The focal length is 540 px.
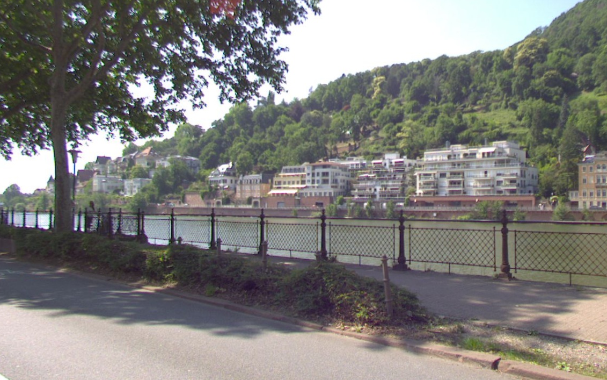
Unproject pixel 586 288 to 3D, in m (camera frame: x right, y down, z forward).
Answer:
(4.72, 1.60, 8.48)

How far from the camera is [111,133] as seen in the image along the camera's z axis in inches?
1383

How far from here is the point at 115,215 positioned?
2569 centimetres

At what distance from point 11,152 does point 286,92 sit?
41.2m

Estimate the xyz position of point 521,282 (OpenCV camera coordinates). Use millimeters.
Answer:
(3984, 1653, 9388)

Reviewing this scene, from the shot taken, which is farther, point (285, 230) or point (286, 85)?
point (286, 85)

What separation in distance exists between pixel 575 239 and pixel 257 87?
16.4m

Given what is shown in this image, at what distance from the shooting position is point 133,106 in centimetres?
3119

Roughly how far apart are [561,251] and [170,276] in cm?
735

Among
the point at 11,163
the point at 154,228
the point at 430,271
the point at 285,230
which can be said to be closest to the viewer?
the point at 430,271

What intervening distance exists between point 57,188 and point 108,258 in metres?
9.52

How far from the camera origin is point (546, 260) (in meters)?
9.22

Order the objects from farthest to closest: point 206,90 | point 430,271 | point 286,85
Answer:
point 206,90 → point 286,85 → point 430,271

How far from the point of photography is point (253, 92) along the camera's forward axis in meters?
23.0

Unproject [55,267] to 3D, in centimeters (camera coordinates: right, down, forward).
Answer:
(-626, 192, 1449)

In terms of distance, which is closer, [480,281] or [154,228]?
[480,281]

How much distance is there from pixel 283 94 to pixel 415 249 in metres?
12.8

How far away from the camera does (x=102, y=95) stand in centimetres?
2973

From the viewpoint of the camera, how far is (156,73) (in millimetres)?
25676

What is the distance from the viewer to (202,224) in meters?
17.7

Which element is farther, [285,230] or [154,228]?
[154,228]

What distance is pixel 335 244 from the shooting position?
13.2 m

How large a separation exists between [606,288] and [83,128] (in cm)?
3661
